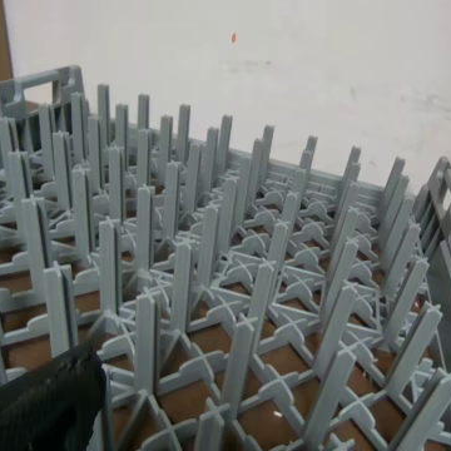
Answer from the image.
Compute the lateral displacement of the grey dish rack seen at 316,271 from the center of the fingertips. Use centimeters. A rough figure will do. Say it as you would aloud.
right by three centimetres
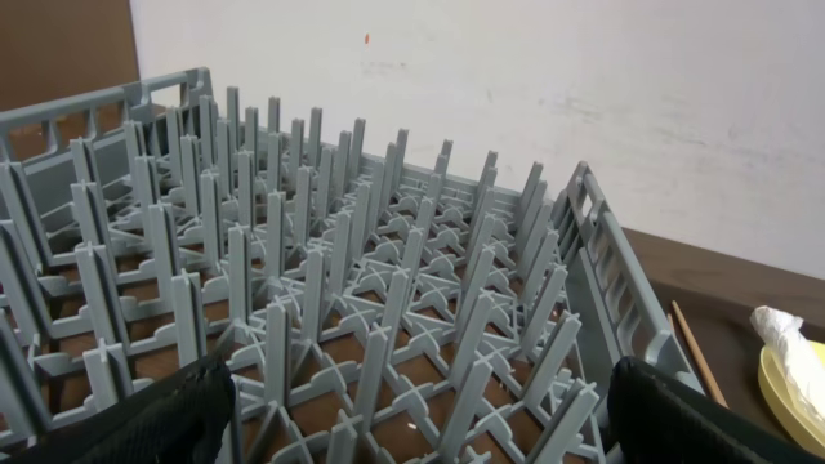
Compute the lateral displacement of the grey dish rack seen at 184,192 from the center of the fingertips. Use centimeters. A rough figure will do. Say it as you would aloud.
left by twenty-three centimetres
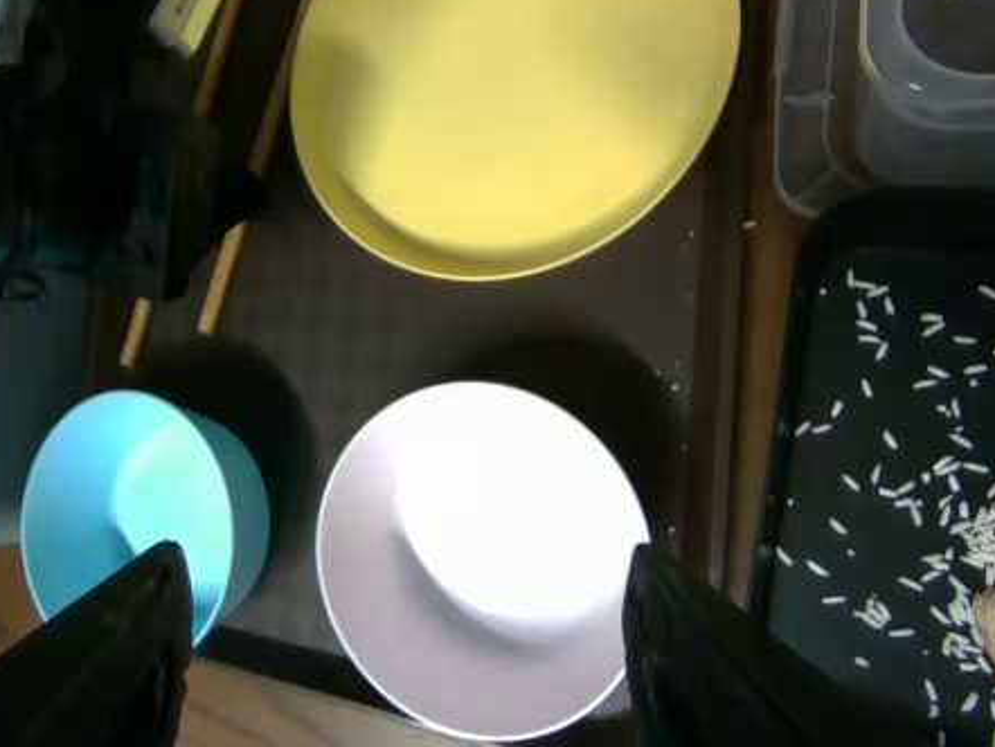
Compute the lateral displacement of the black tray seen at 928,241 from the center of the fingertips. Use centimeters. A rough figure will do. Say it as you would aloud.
right by eighteen centimetres
